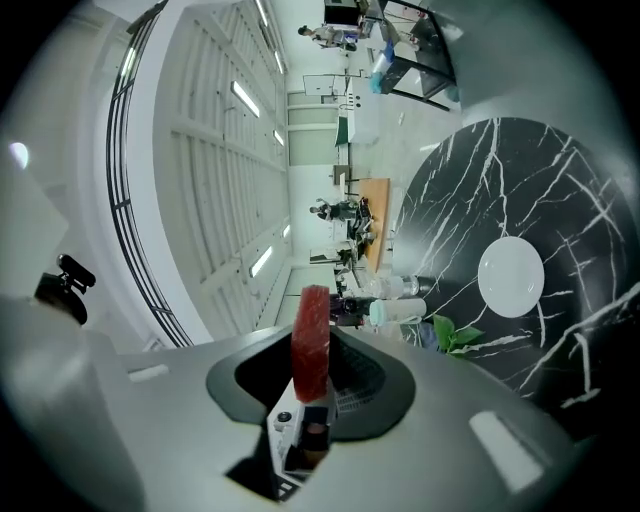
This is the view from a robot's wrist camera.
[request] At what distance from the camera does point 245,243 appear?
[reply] ~3.02 m
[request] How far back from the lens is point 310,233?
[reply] ~6.78 m
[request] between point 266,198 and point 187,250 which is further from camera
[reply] point 266,198
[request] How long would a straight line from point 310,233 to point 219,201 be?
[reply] ~4.86 m
